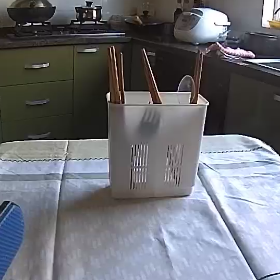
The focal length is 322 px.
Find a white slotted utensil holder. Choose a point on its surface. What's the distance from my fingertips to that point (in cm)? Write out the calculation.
Where the fingertips would meet: pixel (154, 200), depth ≈ 13.1 cm
White slotted utensil holder: pixel (156, 143), depth ≈ 46.2 cm
Ahead = object depth - fingertip depth = 46.2 - 13.1 = 33.1 cm
Right of the fingertips ≈ 0.3 cm
Down from the fingertips ≈ 0.3 cm
Distance = sqrt(ahead^2 + right^2 + down^2) = sqrt(33.1^2 + 0.3^2 + 0.3^2) = 33.1 cm
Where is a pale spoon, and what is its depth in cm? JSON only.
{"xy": [185, 85], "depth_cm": 49.9}
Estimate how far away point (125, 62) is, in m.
2.06
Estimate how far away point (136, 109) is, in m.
0.44
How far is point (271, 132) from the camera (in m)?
1.20
